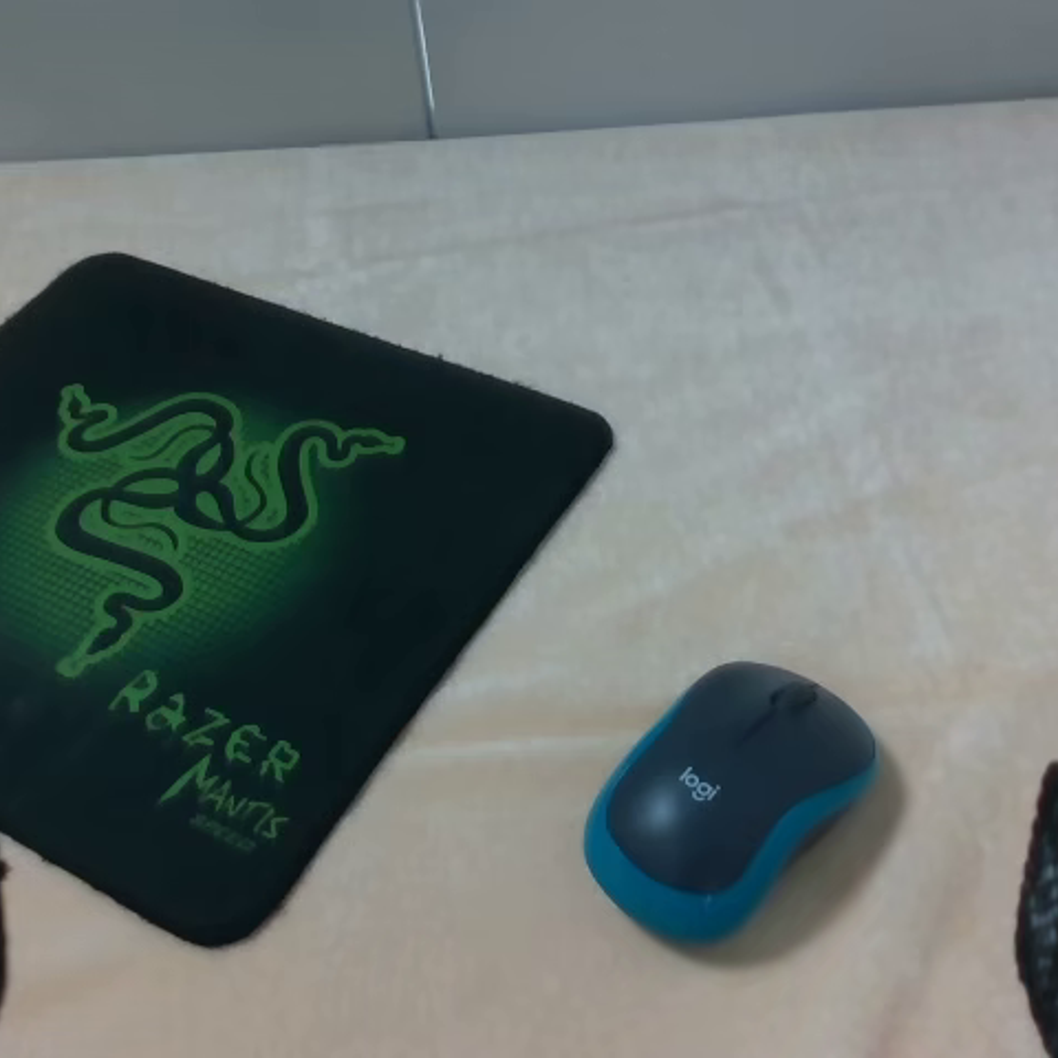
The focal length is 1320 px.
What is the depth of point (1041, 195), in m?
0.60
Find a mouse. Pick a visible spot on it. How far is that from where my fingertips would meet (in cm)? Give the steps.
Where the fingertips would meet: at (509, 876), depth ≈ 12.0 cm
Mouse: at (757, 761), depth ≈ 37.4 cm
Ahead = object depth - fingertip depth = 37.4 - 12.0 = 25.4 cm
Right of the fingertips ≈ 8.0 cm
Down from the fingertips ≈ 3.3 cm
Total distance = √(ahead² + right² + down²) = √(25.4² + 8.0² + 3.3²) = 26.8 cm
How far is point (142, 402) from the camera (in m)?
0.56
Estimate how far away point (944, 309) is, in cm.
55.2
